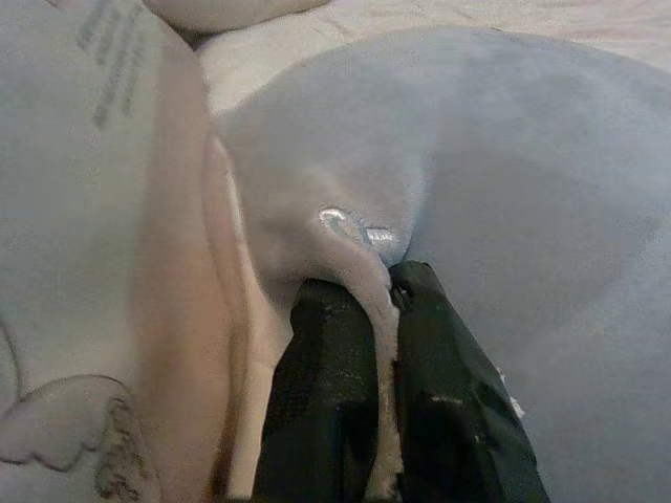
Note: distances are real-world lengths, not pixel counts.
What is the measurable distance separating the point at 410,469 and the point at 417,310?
0.02 metres

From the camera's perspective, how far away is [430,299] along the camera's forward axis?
7.4 cm

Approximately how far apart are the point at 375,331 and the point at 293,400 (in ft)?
0.06

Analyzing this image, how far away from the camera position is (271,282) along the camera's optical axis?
0.10m

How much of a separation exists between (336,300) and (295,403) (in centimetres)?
2.0

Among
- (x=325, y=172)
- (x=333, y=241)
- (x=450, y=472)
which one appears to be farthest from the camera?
(x=325, y=172)

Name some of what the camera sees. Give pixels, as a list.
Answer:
- grey fabric pillow (502,157)

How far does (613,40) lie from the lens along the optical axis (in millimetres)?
503

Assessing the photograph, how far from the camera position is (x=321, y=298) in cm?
7.5

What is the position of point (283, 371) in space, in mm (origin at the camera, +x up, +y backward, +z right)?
(-18, -66, -8)

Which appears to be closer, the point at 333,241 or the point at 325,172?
the point at 333,241

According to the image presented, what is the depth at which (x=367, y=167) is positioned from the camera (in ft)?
0.36

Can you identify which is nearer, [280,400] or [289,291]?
[280,400]

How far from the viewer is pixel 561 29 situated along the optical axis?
559 mm

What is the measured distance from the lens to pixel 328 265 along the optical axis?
7.8 cm

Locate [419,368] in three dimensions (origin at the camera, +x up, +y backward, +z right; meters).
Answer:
(-0.016, -0.062, 0.012)

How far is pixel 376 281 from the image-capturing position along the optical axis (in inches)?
2.89
